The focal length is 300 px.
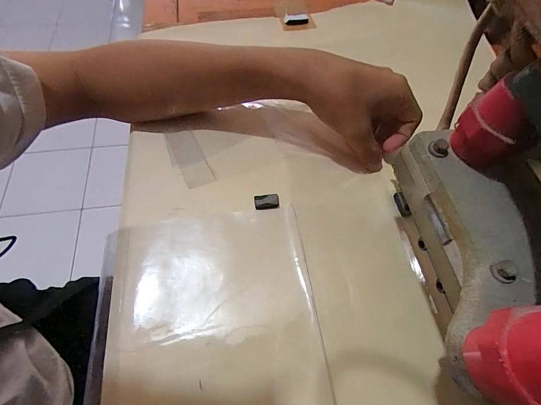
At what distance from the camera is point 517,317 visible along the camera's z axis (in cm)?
10.9

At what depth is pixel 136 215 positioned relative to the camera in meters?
0.273

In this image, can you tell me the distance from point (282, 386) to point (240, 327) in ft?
0.166

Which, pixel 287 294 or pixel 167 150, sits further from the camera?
pixel 167 150

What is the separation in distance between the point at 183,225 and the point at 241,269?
0.067 m

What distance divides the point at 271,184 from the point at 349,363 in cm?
16.1

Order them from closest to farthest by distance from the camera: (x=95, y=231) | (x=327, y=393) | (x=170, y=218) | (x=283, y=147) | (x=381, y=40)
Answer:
(x=327, y=393), (x=170, y=218), (x=283, y=147), (x=381, y=40), (x=95, y=231)

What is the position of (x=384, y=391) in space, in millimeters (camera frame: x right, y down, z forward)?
(80, 134, 212)

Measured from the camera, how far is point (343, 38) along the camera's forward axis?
44.1 cm

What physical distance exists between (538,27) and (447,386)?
222 millimetres

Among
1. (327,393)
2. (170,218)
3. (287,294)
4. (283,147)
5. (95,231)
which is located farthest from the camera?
(95,231)

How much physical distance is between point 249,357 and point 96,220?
1.256 metres

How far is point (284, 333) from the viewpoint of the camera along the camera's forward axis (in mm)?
228

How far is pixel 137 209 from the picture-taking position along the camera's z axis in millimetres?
276

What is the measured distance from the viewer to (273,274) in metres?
0.253

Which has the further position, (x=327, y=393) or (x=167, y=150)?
(x=167, y=150)

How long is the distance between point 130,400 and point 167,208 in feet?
0.487

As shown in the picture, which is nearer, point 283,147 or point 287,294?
point 287,294

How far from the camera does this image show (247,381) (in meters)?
0.212

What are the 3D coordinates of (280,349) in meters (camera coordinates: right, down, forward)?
(0.007, 0.109, 0.222)

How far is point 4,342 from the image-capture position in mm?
365

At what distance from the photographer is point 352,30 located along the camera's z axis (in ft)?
1.430

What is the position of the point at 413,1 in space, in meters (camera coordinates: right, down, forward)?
(0.197, -0.278, 0.417)
